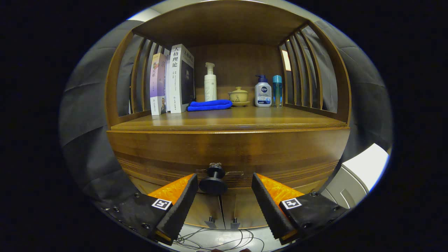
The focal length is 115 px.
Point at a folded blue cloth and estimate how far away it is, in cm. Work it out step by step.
Pixel: (210, 104)
Edge pixels: (187, 107), (232, 104)
Size in the image = sqrt((232 - 187)**2 + (107 - 104)**2) = 45 px
Real size ~ 13.6 cm
Depth = focal length * real size / size in the image = 115 * 13.6 / 45 = 34.8 cm
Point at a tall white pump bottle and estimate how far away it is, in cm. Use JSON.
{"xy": [210, 84], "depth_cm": 37.5}
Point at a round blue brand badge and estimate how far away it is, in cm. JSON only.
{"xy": [263, 89], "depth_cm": 38.2}
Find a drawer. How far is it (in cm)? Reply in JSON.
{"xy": [227, 154], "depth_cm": 16.2}
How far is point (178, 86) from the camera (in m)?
0.292
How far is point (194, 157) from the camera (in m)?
0.168
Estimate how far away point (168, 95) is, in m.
0.324
